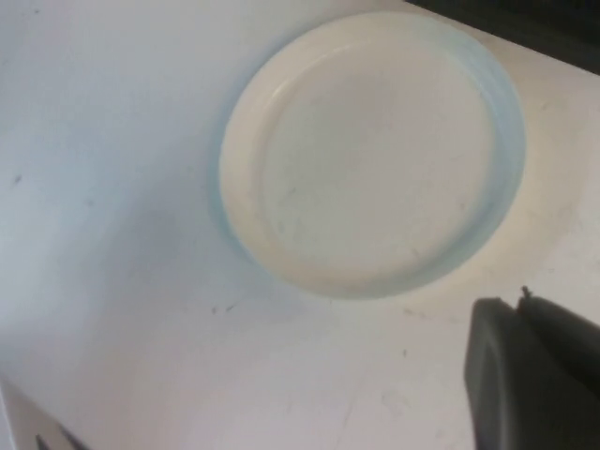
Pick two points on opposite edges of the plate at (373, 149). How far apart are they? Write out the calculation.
True size ≈ 19.1 cm
Opposite edges: (221, 155), (524, 155)
Size in pixels = 524 - 221 = 303 px
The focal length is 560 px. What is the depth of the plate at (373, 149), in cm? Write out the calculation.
Distance from the camera = focal length · true size / size in pixels = 560 · 19.1 / 303 = 35.3 cm
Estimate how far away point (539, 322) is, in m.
0.102
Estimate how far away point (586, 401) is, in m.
0.076
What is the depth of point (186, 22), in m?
0.452
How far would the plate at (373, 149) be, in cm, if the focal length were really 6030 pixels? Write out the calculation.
Distance from the camera = focal length · true size / size in pixels = 6030 · 19.1 / 303 = 380.1 cm
